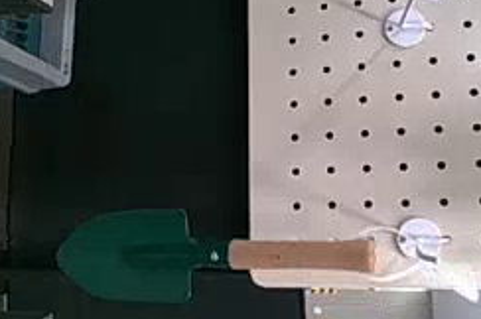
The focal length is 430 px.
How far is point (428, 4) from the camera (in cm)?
35.6
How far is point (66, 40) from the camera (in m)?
0.298
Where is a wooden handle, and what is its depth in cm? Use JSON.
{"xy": [255, 255], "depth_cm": 26.0}
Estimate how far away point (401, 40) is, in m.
0.354
